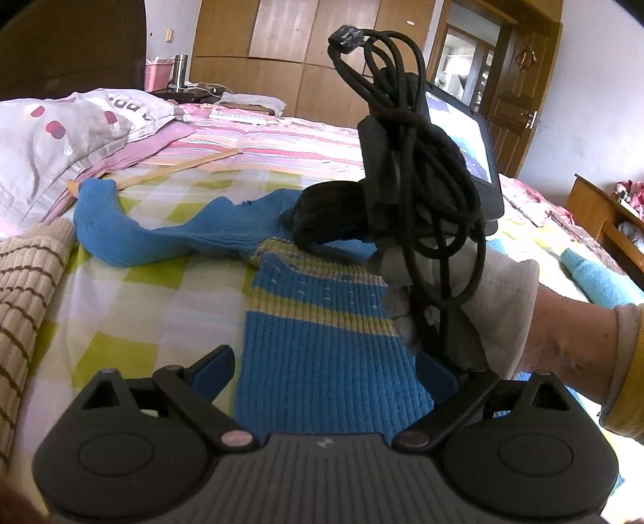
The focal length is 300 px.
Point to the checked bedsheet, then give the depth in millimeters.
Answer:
[133, 306], 208 millimeters

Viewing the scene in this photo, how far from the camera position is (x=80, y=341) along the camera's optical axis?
0.164m

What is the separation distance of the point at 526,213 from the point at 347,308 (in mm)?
780

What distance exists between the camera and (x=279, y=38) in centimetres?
160.4

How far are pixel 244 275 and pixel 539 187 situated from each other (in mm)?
2662

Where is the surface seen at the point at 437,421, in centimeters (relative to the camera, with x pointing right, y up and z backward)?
(2.8, -3.5, -6.6)

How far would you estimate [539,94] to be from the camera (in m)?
1.707

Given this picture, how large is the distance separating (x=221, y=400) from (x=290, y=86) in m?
2.246

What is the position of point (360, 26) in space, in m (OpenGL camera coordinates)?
(0.254, 1.819, -1.578)

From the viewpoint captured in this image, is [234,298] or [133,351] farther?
[234,298]

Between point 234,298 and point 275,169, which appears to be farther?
point 275,169

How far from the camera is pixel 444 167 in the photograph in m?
0.125

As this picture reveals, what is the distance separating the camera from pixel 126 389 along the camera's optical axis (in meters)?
0.071

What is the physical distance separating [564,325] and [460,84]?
509.0 centimetres

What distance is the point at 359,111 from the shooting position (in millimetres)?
2012

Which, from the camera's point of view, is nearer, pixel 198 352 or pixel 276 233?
pixel 198 352

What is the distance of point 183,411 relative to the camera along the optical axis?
2.64 inches

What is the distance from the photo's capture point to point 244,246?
26.7 centimetres
